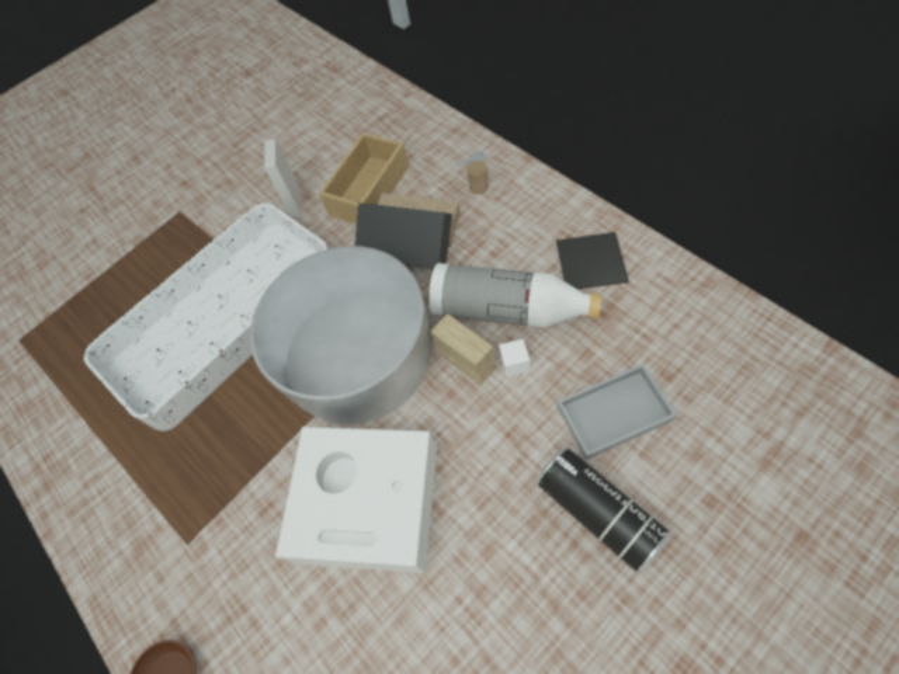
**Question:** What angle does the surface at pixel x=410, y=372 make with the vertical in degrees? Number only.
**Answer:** 4

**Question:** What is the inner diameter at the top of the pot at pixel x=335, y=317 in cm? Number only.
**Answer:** 19.7

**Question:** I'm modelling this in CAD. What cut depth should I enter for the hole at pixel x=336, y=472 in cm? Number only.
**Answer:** 2.5

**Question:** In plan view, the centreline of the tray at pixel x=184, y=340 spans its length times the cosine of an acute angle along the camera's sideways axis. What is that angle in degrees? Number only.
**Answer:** 49

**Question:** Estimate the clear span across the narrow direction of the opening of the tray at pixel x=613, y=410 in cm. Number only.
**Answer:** 6.4

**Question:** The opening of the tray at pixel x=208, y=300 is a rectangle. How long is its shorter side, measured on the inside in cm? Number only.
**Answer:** 14.7

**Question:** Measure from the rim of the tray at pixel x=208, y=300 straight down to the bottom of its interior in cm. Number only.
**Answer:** 4.3

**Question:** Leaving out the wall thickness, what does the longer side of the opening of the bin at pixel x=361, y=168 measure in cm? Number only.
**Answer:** 12.0

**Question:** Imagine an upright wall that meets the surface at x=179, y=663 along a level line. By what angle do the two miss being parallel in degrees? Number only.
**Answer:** 89

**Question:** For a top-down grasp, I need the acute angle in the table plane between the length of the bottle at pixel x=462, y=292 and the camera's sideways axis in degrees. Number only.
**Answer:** 12

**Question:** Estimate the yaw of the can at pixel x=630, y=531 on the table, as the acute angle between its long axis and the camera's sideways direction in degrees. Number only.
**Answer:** 44

